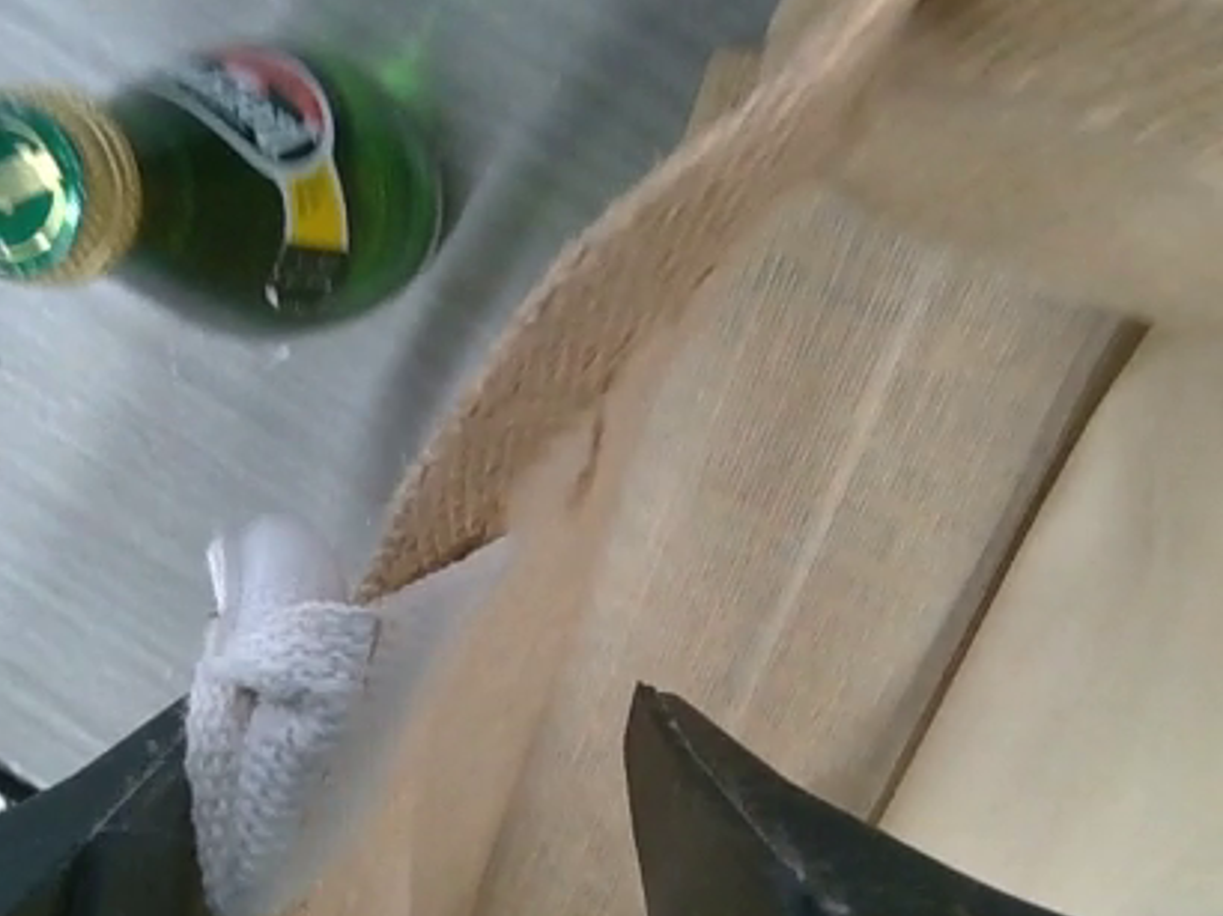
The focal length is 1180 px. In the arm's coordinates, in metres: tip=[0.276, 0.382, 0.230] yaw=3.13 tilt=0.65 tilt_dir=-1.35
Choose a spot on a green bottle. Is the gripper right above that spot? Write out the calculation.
Green bottle: pixel (258, 186)
Spot straight below the gripper: (432, 714)
Error right in the image ~ -0.047 m
Error up in the image ~ 0.071 m
Image right, in the arm's axes = (cos(yaw), sin(yaw)) = (cos(3.13), sin(3.13)) = (-1.000, 0.012)
Image up, in the arm's axes = (-sin(yaw), cos(yaw)) = (-0.012, -1.000)
Move = error right * image right + error up * image up = -0.047 * (-1.000, 0.012) + 0.071 * (-0.012, -1.000) = (0.046, -0.072) m
Goal = tip + move = (0.276, 0.382) + (0.046, -0.072) = (0.322, 0.310) m
Distance to move = sqrt(0.046**2 + (-0.072)**2) = 0.085 m
Lined up (within 0.02 m)? 0.085 >= 0.02, so no
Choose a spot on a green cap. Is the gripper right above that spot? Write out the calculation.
Green cap: pixel (4, 165)
Spot straight below the gripper: (432, 714)
Error right in the image ~ -0.065 m
Error up in the image ~ 0.070 m
Image right, in the arm's axes = (cos(yaw), sin(yaw)) = (cos(3.13), sin(3.13)) = (-1.000, 0.012)
Image up, in the arm's axes = (-sin(yaw), cos(yaw)) = (-0.012, -1.000)
Move = error right * image right + error up * image up = -0.065 * (-1.000, 0.012) + 0.070 * (-0.012, -1.000) = (0.064, -0.071) m
Goal = tip + move = (0.276, 0.382) + (0.064, -0.071) = (0.340, 0.311) m
Distance to move = sqrt(0.064**2 + (-0.071)**2) = 0.096 m
Lined up (within 0.02 m)? 0.096 >= 0.02, so no
